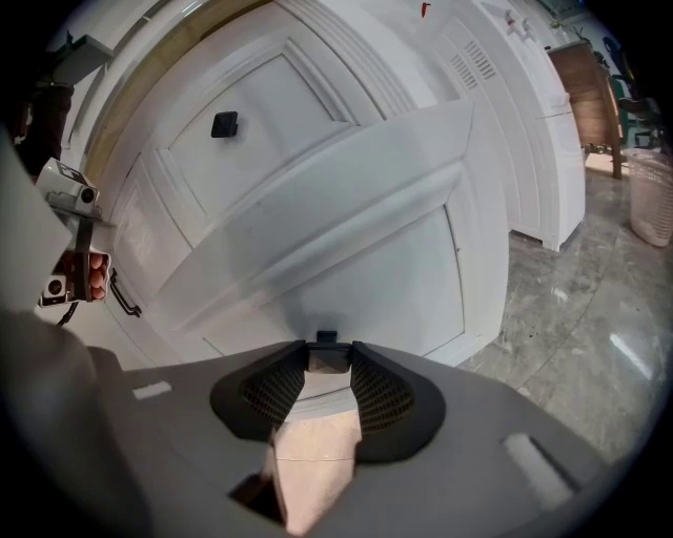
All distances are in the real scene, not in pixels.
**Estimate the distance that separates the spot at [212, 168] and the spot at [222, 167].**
around 1.4 cm

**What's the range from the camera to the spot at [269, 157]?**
around 15.5 cm

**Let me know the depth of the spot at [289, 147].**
around 15.3 cm

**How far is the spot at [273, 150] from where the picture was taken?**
around 15.3 cm

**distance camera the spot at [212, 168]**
around 15.1 cm

